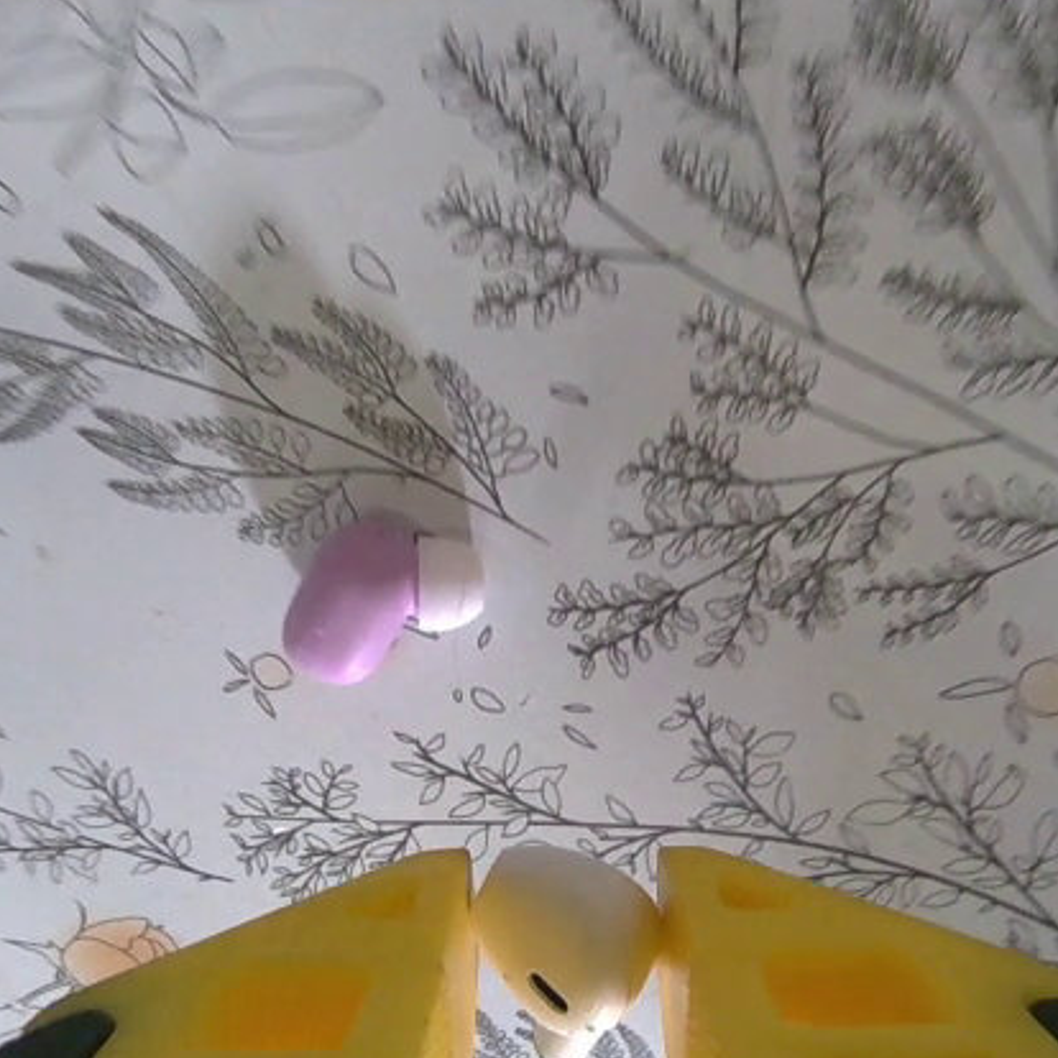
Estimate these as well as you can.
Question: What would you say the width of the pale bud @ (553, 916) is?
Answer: 14 mm

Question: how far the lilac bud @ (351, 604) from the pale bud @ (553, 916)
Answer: 54 mm

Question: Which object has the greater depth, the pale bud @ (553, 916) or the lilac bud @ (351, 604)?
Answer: the lilac bud

